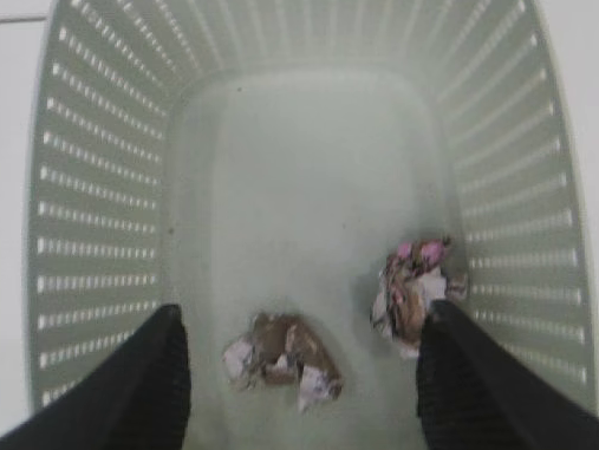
Question: What's the camera depth reading for point (x=207, y=242)?
A: 5.0 inches
B: 10.2 inches
Answer: B

Question: depth of point (x=294, y=341)
A: 9.0 inches
B: 5.6 inches
Answer: A

Question: Estimate depth: point (x=246, y=419).
A: 9.9 inches
B: 36.1 inches
C: 15.2 inches
D: 23.4 inches
Answer: A

Question: Distance of point (x=32, y=397) from the lens?
A: 12.4 inches
B: 23.2 inches
C: 3.5 inches
D: 6.6 inches
Answer: D

Question: Please tell me the depth of point (x=145, y=183) as seen from the camera.
A: 9.7 inches
B: 19.5 inches
C: 2.4 inches
D: 4.9 inches
Answer: A

Question: How far off is point (x=332, y=389) from whoever took this picture?
A: 9.1 inches
B: 19.1 inches
Answer: A

Question: Tell me if point (x=123, y=359) is nearer to the camera than 2 inches.
A: No
B: Yes
Answer: A

Question: How far is point (x=32, y=397) from point (x=332, y=389)?
A: 4.3 inches
B: 7.4 inches
C: 12.9 inches
D: 2.5 inches
Answer: A

